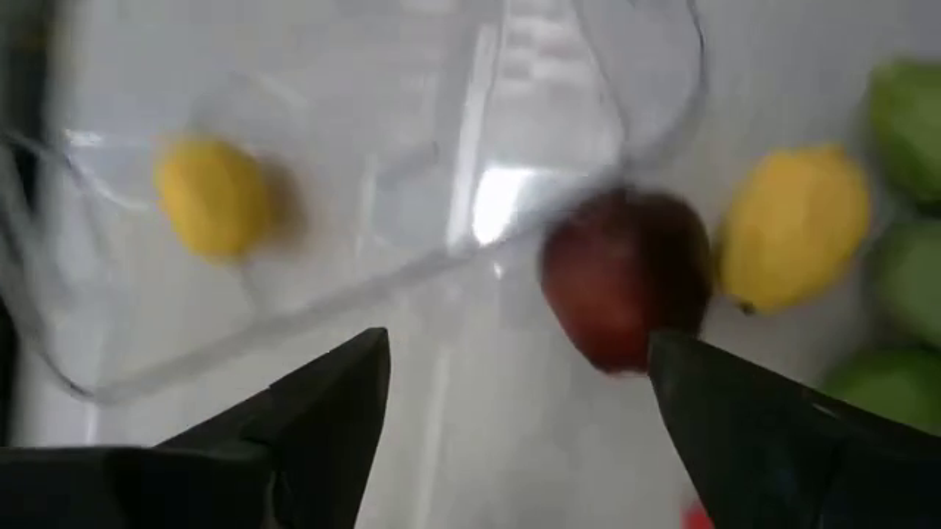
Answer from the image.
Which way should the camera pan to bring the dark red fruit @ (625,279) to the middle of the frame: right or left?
right
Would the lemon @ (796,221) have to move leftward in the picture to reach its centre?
yes
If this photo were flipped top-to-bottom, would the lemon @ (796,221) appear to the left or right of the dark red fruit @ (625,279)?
right
